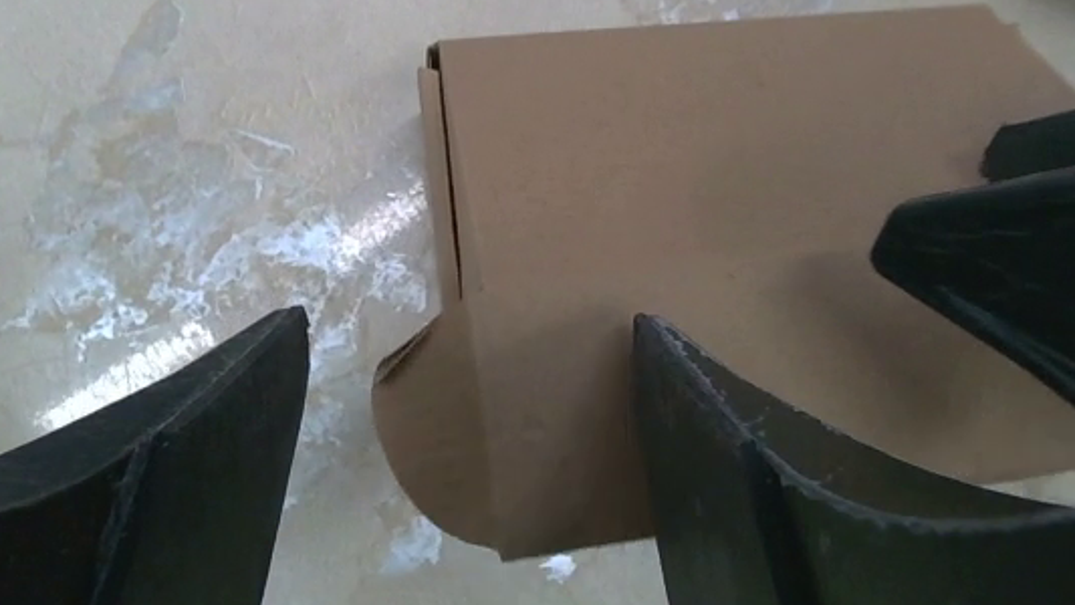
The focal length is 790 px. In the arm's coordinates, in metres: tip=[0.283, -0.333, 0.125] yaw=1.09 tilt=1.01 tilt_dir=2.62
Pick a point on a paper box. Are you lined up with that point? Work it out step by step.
Paper box: at (702, 178)
Where the gripper would land if lowered straight down: (465, 330)
Error right in the image ≈ 0.057 m
Error up in the image ≈ 0.036 m
Image right, in the arm's axes = (cos(yaw), sin(yaw)) = (cos(1.09), sin(1.09)) = (0.462, 0.887)
Image up, in the arm's axes = (-sin(yaw), cos(yaw)) = (-0.887, 0.462)
Move = error right × image right + error up × image up = 0.057 × (0.462, 0.887) + 0.036 × (-0.887, 0.462) = (-0.006, 0.067) m
Target = tip + move = (0.283, -0.333) + (-0.006, 0.067) = (0.277, -0.266) m
Length of the move = √((-0.006)² + 0.067²) = 0.067 m
Lined up (within 0.02 m)? 0.067 ≥ 0.02, so no
